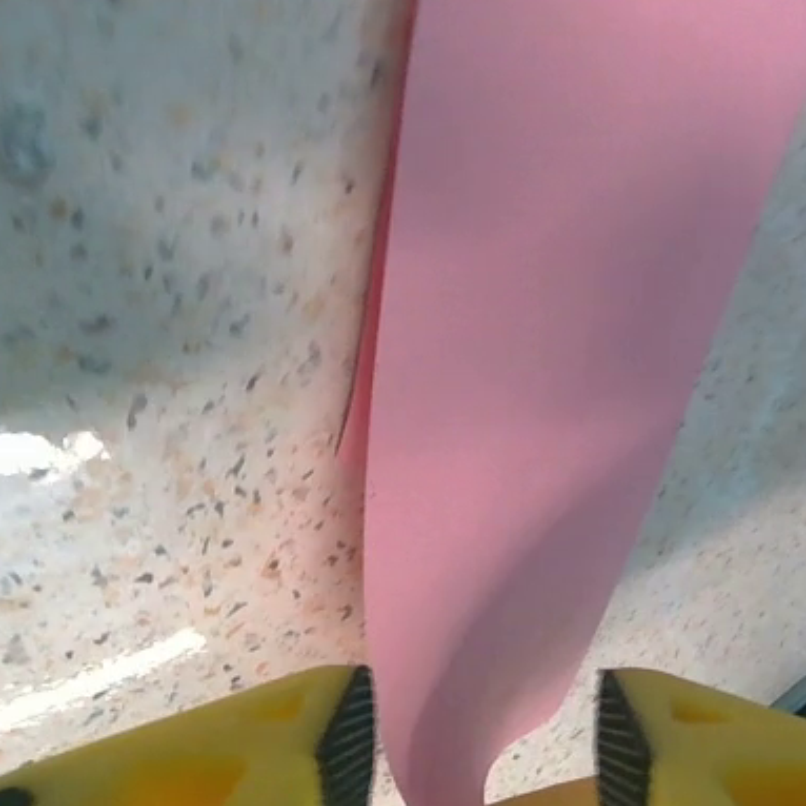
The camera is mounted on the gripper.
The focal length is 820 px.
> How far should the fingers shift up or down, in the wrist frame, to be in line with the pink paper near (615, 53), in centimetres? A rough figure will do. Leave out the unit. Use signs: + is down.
-6
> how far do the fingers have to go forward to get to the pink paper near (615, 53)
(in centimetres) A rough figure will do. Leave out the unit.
9
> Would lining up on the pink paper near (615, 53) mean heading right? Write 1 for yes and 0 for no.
1
